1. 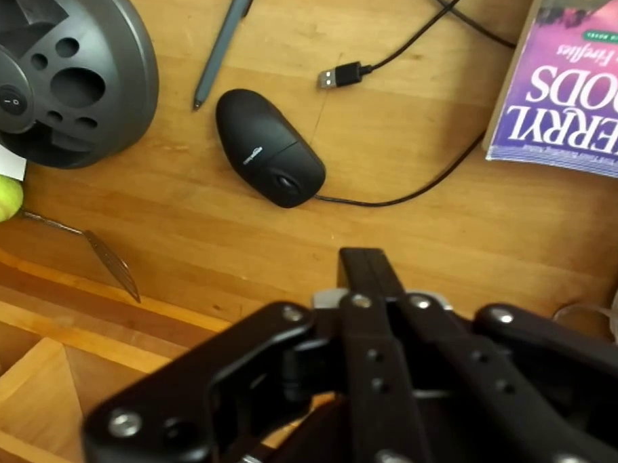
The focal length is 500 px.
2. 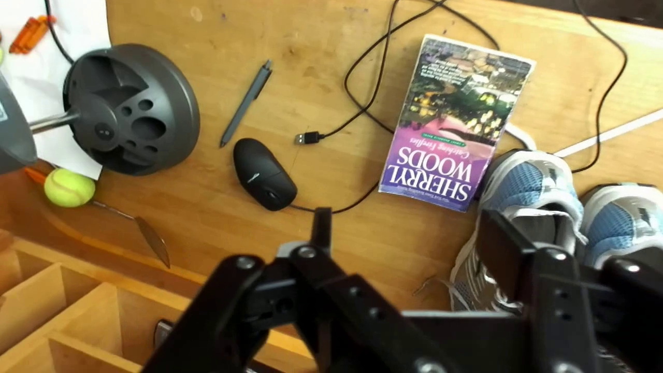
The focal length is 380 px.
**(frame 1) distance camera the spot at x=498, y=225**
0.389 meters.

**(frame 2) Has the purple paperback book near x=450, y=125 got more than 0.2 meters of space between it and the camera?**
Yes.

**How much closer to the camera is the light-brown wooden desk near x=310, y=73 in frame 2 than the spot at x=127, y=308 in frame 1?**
0.106 meters.

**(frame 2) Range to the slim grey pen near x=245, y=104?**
0.480 meters.

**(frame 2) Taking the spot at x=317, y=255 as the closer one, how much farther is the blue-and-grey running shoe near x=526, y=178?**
0.237 meters.

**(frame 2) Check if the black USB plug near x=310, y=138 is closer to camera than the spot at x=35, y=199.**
Yes.

